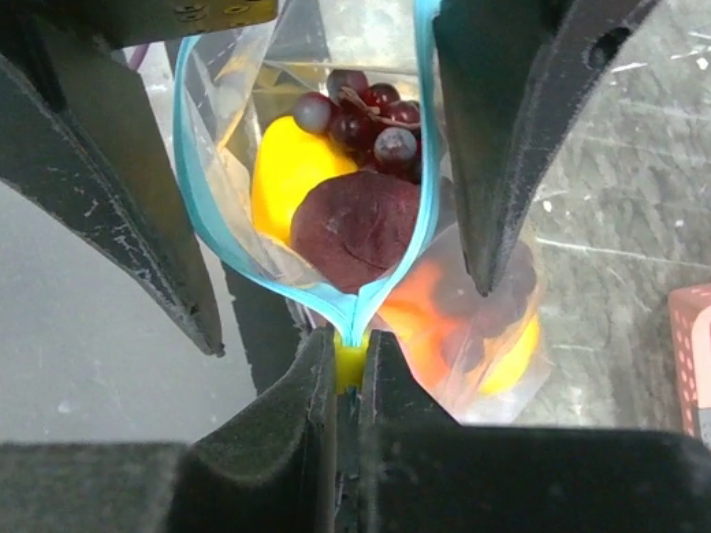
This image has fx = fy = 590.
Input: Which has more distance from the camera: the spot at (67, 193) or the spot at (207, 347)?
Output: spot at (207, 347)
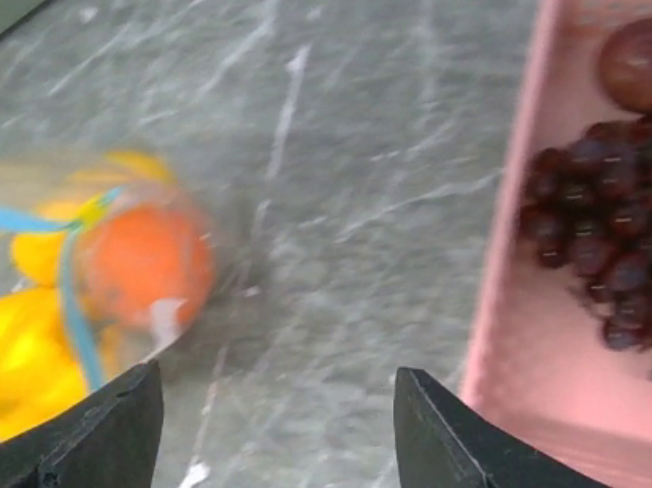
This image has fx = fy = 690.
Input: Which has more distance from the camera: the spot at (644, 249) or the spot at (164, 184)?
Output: spot at (164, 184)
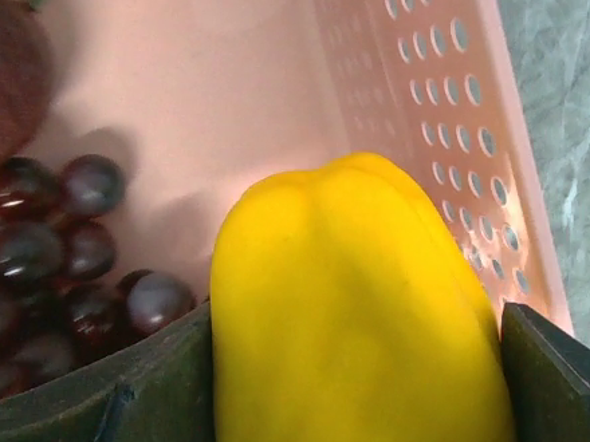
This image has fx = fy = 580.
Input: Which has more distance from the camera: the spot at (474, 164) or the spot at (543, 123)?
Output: spot at (543, 123)
